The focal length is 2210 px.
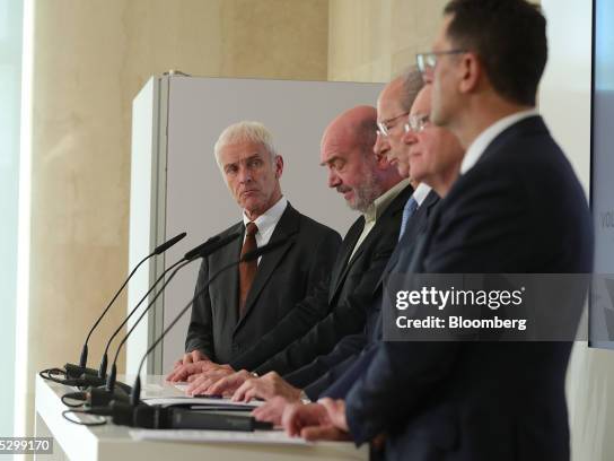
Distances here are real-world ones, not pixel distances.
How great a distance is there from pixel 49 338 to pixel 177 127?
14.9 feet

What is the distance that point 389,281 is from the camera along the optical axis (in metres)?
5.04

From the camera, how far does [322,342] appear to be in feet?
23.8

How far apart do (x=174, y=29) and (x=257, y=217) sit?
632 cm

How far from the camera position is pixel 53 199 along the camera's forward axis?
15.5 m

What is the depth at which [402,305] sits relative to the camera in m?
4.69

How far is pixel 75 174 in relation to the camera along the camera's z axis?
50.9 ft

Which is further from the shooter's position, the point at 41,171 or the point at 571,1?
the point at 41,171

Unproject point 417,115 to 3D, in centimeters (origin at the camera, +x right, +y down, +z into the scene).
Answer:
(29, -30, 587)

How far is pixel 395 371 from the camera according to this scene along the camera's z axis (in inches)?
172

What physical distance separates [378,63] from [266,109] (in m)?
3.27

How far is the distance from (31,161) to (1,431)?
193 cm

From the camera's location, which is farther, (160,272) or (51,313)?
(51,313)

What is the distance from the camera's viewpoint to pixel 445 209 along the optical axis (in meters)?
4.45

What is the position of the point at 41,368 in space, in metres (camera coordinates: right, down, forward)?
(-1.86, 0.97, 15.48)

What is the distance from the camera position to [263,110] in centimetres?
1123

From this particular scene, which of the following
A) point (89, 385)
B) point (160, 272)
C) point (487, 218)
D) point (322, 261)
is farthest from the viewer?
point (160, 272)

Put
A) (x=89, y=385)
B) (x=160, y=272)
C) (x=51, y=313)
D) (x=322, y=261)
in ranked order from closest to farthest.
(x=89, y=385), (x=322, y=261), (x=160, y=272), (x=51, y=313)

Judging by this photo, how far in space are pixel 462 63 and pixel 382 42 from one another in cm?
972

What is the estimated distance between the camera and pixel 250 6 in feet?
53.8

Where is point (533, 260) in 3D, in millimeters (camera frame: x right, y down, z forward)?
(444, 59, 4329)

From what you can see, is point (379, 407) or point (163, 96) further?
point (163, 96)

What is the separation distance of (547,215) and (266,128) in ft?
22.2
